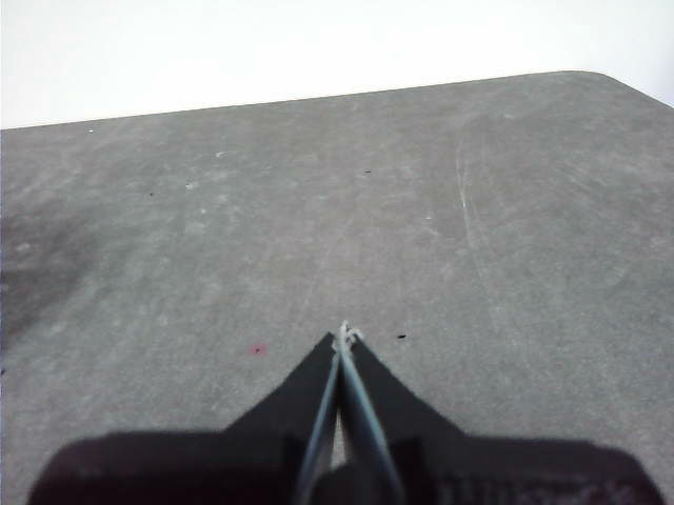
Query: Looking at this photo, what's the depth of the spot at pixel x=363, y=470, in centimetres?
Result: Roughly 9.2 centimetres.
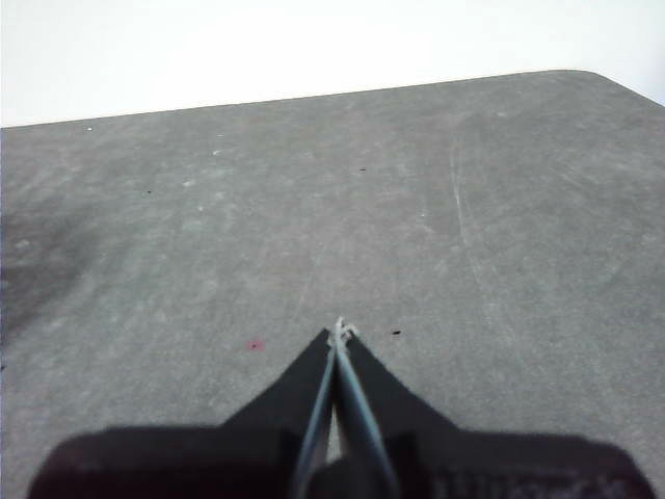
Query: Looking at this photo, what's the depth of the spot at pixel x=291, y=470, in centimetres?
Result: Roughly 6.5 centimetres.
